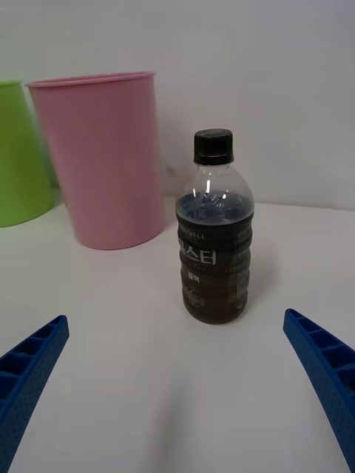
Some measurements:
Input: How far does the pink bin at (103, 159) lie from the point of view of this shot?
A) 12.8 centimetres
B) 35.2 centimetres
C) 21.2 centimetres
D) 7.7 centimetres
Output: B
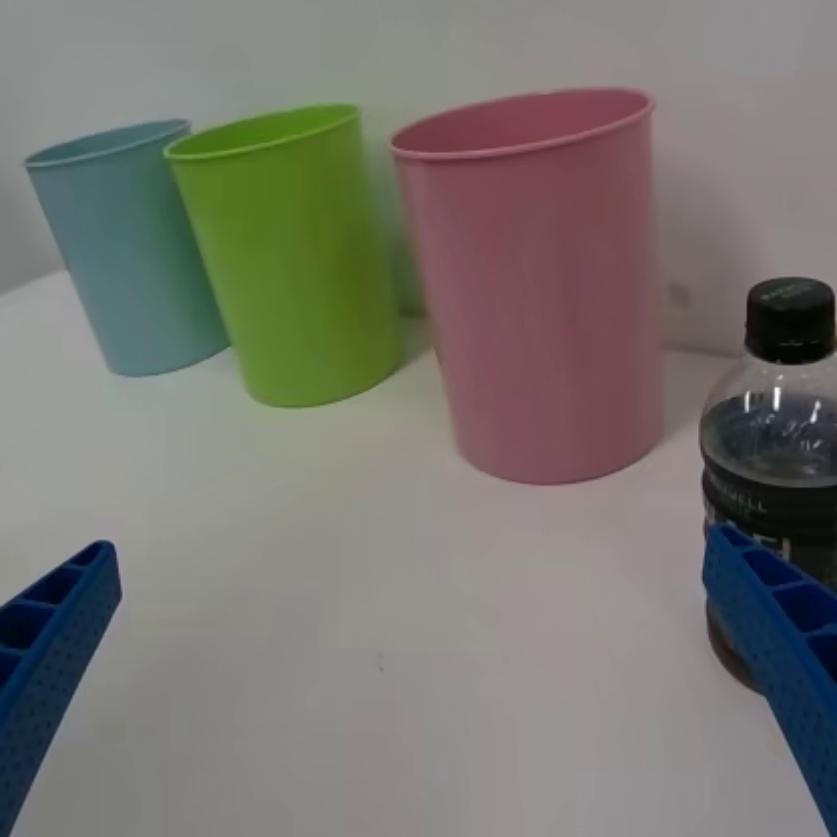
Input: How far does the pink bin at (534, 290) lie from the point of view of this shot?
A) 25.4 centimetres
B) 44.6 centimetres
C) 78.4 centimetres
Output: B
